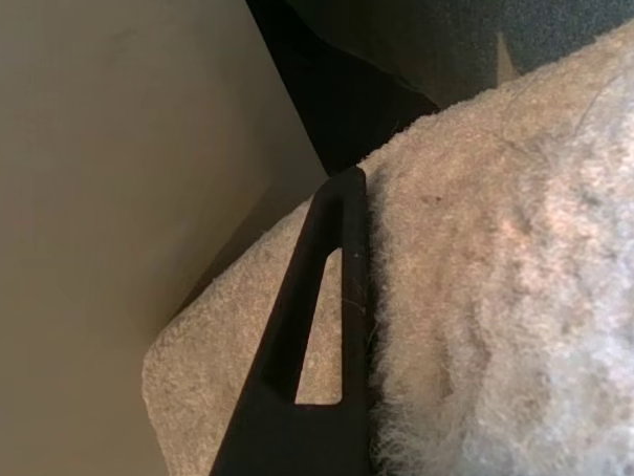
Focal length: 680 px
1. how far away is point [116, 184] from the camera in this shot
222 millimetres
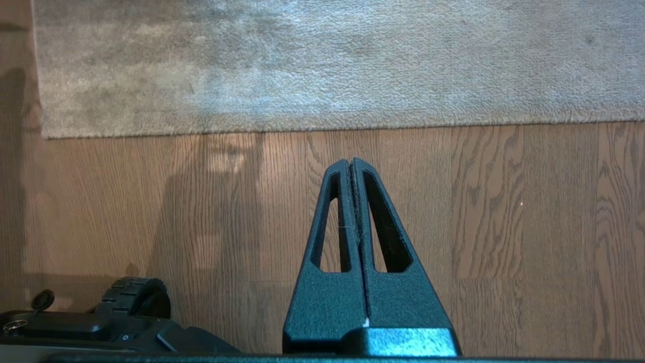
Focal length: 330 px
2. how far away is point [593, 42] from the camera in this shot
539 millimetres
